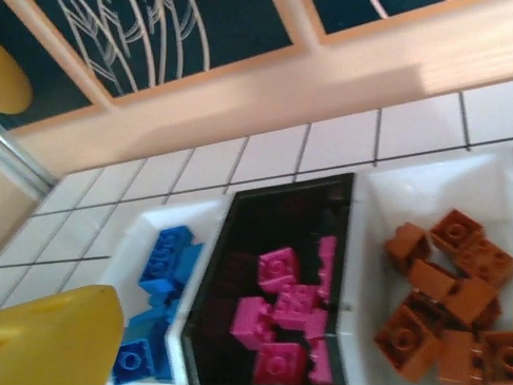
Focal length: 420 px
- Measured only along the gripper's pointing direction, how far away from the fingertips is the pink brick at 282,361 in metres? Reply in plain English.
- 0.139 metres more.
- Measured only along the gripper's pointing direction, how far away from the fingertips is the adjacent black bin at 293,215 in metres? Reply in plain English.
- 0.254 metres more.
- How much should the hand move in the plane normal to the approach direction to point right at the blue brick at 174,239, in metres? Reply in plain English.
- The sideways and vertical offset from the gripper's axis to the blue brick at 174,239 is 0.139 metres left and 0.192 metres down.
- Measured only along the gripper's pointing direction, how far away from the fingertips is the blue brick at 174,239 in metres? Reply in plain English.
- 0.265 metres more.
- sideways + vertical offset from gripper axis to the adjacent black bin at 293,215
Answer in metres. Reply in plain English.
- The gripper should go 0.019 metres left and 0.154 metres down.
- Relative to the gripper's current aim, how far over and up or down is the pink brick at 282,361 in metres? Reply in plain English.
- I'd say 0.024 metres left and 0.204 metres down.
